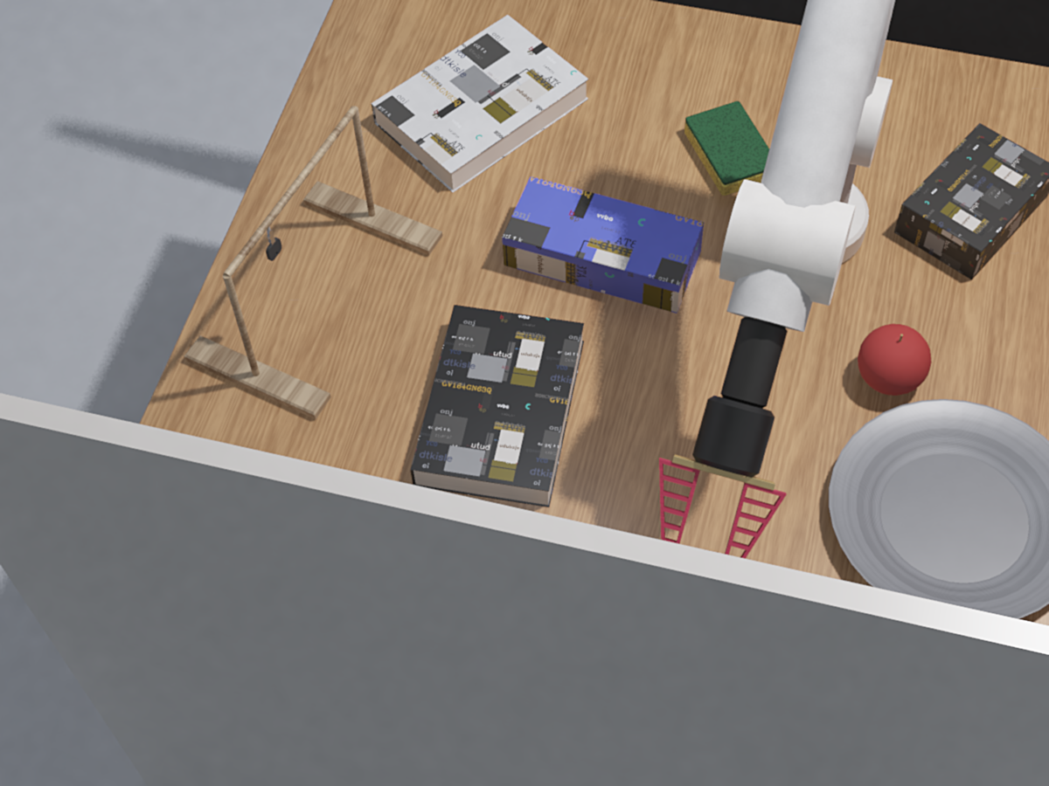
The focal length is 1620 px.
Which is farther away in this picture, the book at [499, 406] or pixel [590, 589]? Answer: The book at [499, 406].
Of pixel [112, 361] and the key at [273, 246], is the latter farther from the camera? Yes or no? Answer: No.
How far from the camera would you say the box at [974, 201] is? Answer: 5.7 ft.
